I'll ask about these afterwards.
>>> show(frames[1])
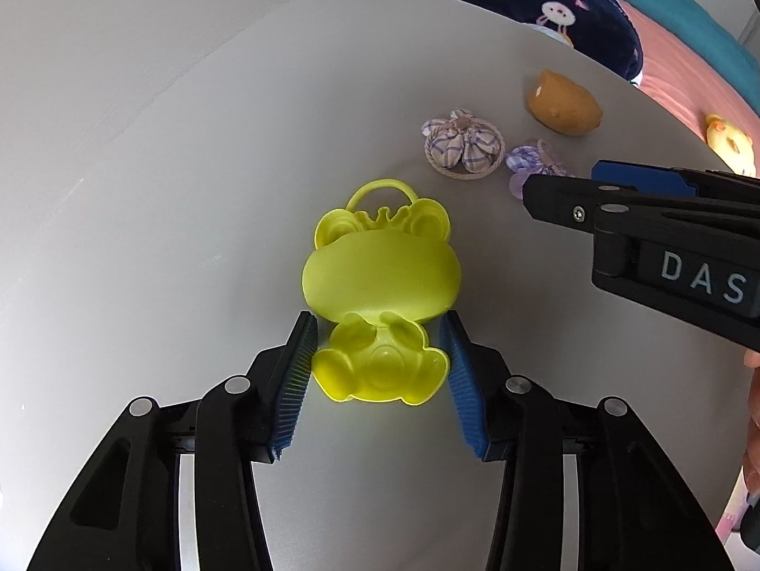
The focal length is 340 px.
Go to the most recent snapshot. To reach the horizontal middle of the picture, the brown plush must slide left.
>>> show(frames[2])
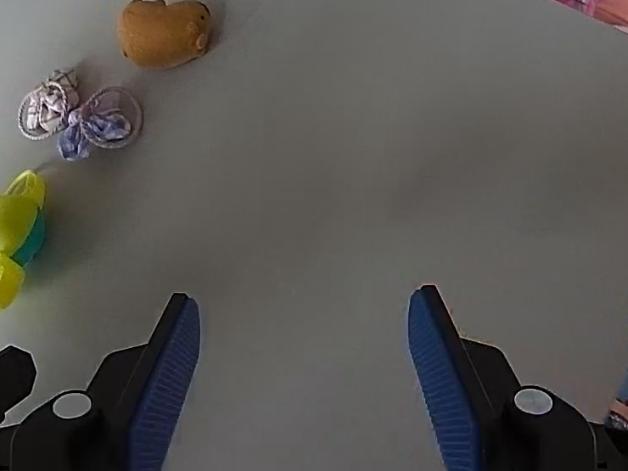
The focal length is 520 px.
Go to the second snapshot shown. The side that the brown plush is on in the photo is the left.
